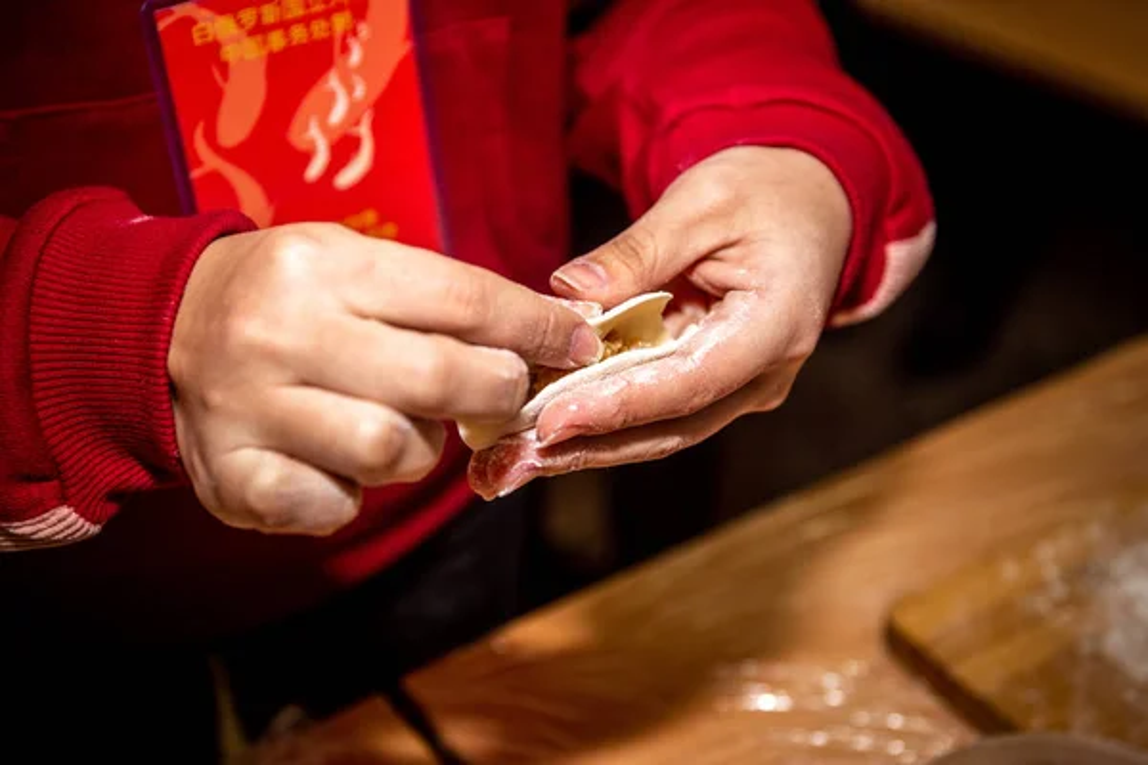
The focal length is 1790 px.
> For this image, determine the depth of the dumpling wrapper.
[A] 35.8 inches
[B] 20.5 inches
B
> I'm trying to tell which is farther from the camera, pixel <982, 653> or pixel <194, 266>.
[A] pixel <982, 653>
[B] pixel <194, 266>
A
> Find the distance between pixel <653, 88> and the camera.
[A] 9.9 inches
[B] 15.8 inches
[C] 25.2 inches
C
